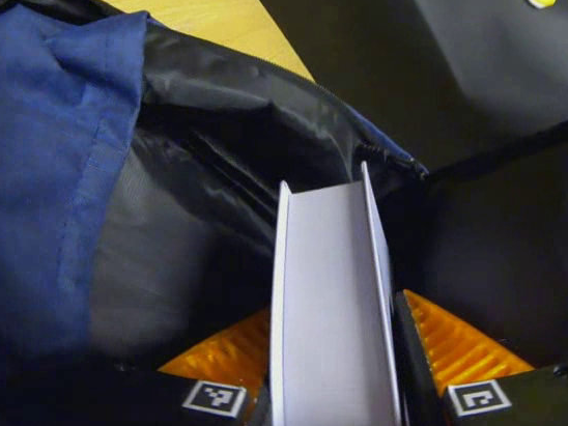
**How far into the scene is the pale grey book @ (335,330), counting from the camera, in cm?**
approx. 9.8 cm

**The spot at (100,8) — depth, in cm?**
approx. 10.4 cm

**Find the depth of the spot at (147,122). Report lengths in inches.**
approx. 5.8 in

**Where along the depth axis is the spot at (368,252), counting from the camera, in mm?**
approx. 111 mm

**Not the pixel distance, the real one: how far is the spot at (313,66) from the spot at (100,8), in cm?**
approx. 35.1 cm

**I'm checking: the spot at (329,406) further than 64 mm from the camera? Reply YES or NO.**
YES

